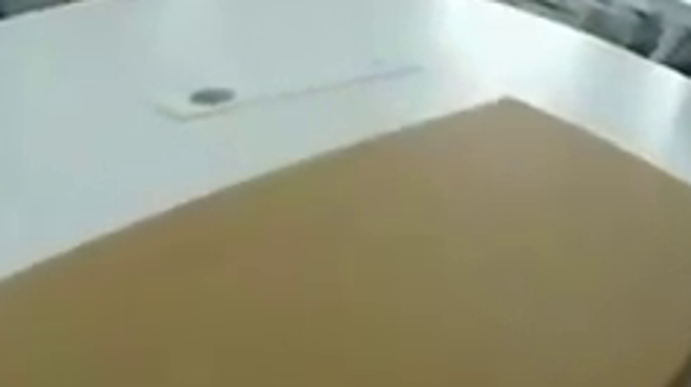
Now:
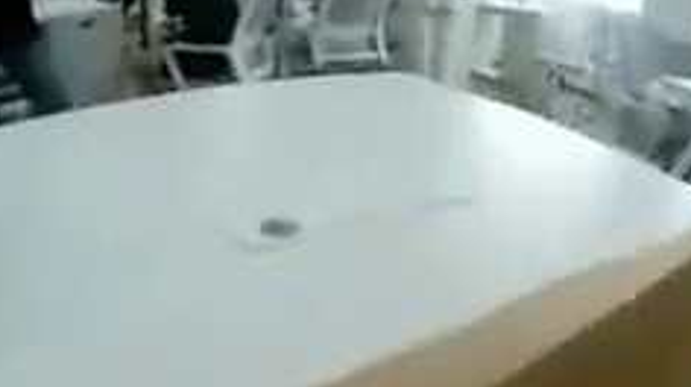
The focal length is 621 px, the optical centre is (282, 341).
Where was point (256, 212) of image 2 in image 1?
[187, 86]
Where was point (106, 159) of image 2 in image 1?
[36, 56]
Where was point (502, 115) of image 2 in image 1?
[460, 0]
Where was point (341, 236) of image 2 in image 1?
[280, 102]
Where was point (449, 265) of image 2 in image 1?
[400, 125]
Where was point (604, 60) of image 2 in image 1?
out of view
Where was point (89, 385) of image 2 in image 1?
out of view
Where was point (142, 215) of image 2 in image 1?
[66, 100]
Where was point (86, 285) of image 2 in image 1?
out of view
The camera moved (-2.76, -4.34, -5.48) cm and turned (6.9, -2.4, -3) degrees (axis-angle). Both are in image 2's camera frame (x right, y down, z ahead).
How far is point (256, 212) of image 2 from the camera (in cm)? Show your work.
Same point in image 1: (187, 86)
Lens distortion: too large to triangulate
Depth by eye ≈ 63.5 cm
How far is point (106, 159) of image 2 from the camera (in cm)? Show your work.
Same point in image 1: (36, 56)
Lens distortion: too large to triangulate
Depth by eye ≈ 77.3 cm
